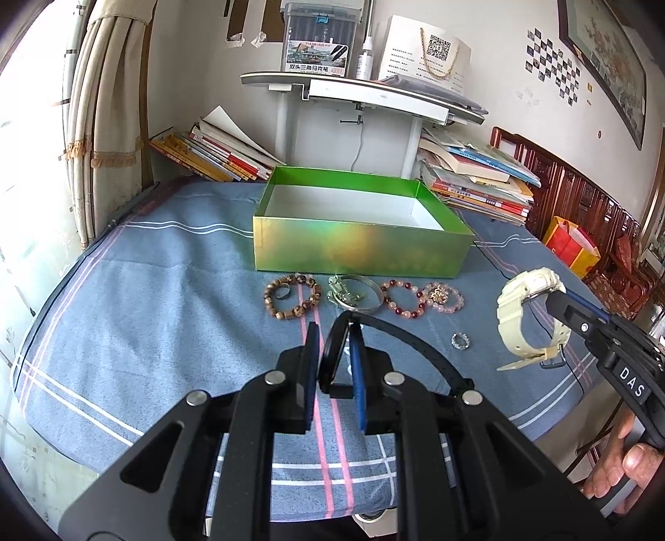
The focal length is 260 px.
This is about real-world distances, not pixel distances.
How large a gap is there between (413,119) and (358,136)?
0.162 m

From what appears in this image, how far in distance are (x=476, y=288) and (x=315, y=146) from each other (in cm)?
54.8

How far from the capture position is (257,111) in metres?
0.567

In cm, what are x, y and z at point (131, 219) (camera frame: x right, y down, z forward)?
(-37.3, -8.4, 36.4)

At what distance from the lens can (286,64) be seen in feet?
1.292

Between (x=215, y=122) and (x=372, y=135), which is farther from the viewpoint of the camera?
(x=372, y=135)

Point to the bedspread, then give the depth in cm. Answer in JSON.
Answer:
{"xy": [146, 291], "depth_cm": 24.3}

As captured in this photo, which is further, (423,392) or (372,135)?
(372,135)

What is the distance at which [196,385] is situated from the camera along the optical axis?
17.3cm

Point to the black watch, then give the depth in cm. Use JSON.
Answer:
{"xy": [333, 354], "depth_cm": 10.0}

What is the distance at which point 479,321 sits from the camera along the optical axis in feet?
0.898

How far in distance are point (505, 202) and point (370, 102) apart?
44.3cm

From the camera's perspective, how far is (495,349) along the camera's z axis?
239 millimetres

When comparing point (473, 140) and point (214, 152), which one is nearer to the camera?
point (214, 152)

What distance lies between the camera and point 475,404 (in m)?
0.058

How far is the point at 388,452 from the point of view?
152mm

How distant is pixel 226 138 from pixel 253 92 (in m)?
0.199

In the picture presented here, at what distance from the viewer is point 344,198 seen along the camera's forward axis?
46.2 centimetres

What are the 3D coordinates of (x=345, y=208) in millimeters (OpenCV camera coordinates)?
(24, -103, 466)
